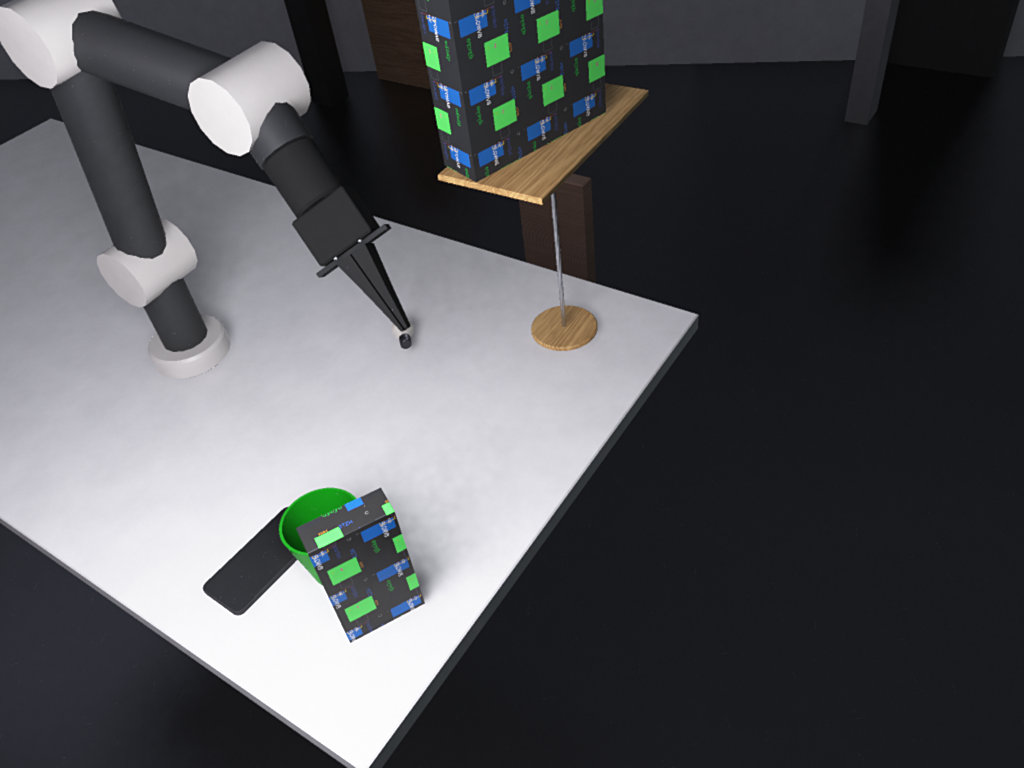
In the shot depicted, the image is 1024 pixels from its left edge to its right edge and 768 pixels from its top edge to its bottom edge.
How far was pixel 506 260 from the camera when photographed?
1385mm

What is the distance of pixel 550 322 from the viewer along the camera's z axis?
125.0 cm

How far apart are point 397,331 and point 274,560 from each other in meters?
0.394

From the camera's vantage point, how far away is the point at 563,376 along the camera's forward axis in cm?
117.7

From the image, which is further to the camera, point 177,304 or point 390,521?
point 177,304

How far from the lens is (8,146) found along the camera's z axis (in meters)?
1.889

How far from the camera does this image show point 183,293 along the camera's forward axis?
120.7 cm

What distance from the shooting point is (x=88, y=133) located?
0.986 m

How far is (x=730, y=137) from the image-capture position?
3343mm

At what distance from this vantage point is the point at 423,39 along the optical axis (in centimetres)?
88.6

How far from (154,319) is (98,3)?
439 millimetres

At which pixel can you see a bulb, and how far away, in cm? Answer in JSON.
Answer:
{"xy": [403, 336], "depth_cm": 123.7}

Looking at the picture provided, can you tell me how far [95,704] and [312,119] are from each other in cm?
273.2

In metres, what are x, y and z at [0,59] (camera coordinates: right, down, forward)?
(-2.702, -1.714, 4.492)

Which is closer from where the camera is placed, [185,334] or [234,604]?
[234,604]

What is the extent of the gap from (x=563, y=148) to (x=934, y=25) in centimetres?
319.0

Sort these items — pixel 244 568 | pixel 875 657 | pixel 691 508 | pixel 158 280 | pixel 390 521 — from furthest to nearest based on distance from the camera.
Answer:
pixel 691 508
pixel 875 657
pixel 158 280
pixel 244 568
pixel 390 521

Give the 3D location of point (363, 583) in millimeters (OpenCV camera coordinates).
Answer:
(-151, 203, 866)
